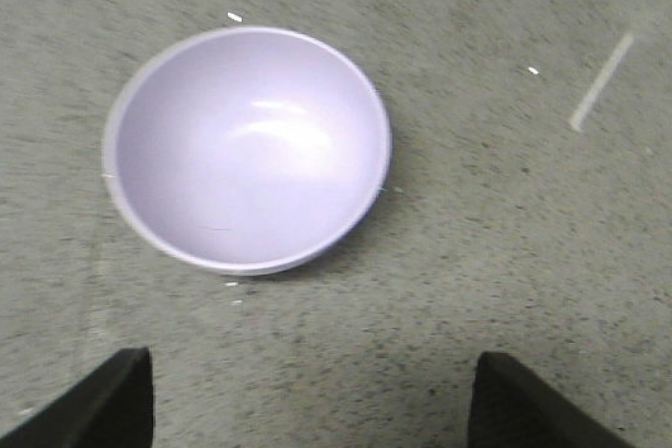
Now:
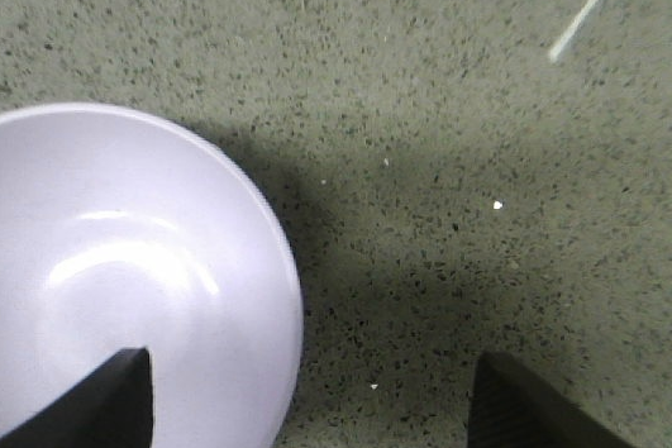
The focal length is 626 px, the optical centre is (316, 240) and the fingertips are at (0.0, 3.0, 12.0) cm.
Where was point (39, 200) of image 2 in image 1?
[240, 91]
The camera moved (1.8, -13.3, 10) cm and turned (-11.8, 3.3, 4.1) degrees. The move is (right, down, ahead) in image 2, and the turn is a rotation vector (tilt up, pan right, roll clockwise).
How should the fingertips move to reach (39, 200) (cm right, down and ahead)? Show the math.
Match in image 1: (240, 91)
Lens distortion: small
Without the rotation = (240, 91) rotated by (11.8, -3.3, -4.1) degrees = (180, -49)
Disparity in y = -49 - 200 = -249 px
Pixels from centre = -49 - 240 = -289 px
Depth = (focal length * move down - pixels from centre * move ahead) / disparity = (626 * (-13.3) - (-289) * 10) / (-249) = (-8325.8 - (-2890)) / (-249) = -5435.8 / (-249) = 21.8 cm
Right of the camera = (x - centre x) * depth / focal length = (39 - 316) * 21.8 / 626 = -9.6 cm
Down from the camera = (y - centre y) * depth / focal length = (200 - 240) * 21.8 / 626 = -1.4 cm
Offset = (right, down, depth) - fingertips = (-9.6, -1.4, 21.8) - (0.0, 3.0, 12.0) = (-9.6, -4.4, 9.8) cm
Is that point where the fingertips would close? no
